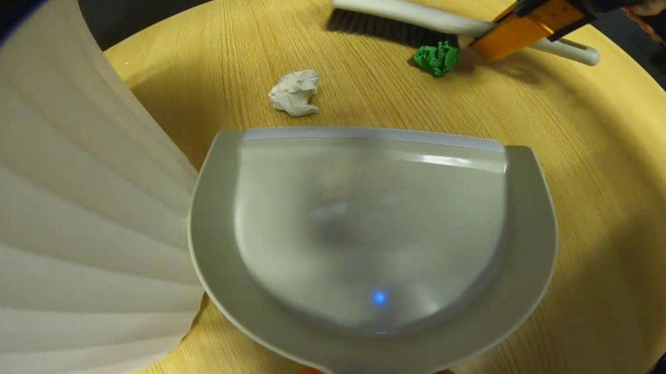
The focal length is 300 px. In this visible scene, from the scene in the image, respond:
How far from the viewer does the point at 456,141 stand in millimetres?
168

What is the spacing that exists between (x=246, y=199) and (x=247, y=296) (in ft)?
0.214

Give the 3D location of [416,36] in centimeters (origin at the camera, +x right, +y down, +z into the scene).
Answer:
(8.3, -19.4, 28.2)

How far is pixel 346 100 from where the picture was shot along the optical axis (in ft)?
0.775

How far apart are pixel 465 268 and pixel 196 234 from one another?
145 millimetres

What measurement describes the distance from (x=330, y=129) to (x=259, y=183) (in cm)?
5.5

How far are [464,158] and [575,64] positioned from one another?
34.6 centimetres

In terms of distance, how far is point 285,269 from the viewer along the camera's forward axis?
0.155m

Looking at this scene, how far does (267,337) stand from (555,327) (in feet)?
0.628

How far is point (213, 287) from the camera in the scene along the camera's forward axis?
0.124 m

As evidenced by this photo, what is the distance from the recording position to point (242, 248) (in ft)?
0.530

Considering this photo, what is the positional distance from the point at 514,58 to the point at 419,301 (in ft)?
1.086

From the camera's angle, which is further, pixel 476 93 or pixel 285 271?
pixel 476 93

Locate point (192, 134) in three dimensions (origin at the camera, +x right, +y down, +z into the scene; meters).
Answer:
(-0.119, -0.055, 0.230)

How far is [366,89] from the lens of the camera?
0.793ft

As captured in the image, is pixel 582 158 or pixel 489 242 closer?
pixel 489 242

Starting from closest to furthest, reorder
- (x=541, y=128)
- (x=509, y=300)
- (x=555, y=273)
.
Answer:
(x=509, y=300) < (x=555, y=273) < (x=541, y=128)

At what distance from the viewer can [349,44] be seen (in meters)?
0.276

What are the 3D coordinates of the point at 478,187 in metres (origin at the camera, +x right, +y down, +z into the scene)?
(0.086, -0.002, 0.162)

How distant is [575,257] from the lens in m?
0.164

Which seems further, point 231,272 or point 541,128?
point 541,128

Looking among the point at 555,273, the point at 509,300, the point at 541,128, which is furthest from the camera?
the point at 541,128

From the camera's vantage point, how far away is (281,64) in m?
0.263
